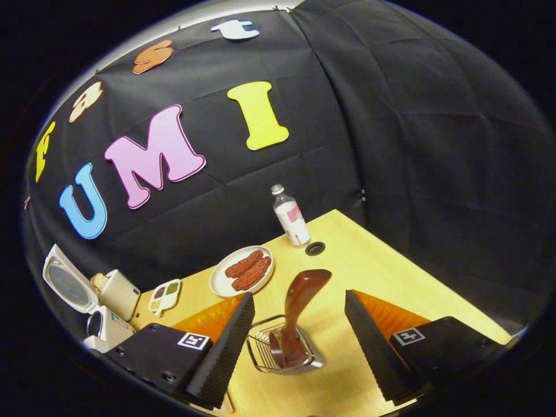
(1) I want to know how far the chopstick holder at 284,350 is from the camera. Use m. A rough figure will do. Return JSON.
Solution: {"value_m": 0.16}
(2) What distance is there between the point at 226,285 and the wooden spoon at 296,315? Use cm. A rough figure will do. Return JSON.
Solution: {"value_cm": 39}
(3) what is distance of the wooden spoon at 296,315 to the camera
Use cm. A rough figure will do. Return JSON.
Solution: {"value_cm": 15}
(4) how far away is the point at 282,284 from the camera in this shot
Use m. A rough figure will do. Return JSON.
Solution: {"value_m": 0.41}
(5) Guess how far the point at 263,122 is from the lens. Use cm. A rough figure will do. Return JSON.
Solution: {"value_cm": 63}
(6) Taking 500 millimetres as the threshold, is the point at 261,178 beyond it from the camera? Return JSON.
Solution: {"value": true}
